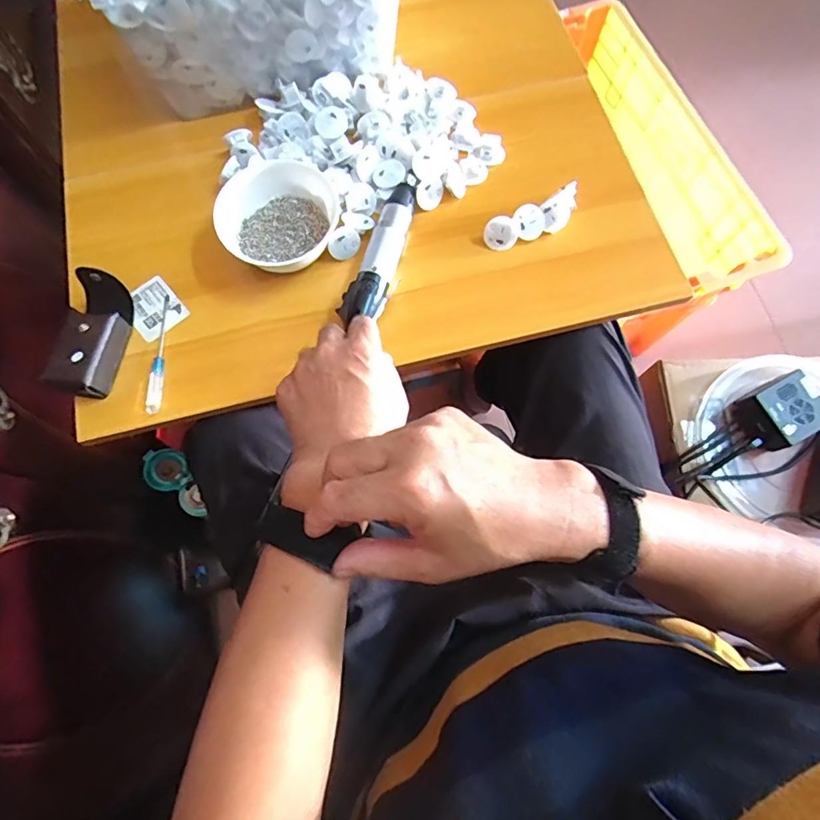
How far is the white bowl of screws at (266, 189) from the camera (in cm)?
50.1
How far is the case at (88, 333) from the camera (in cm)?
46.9
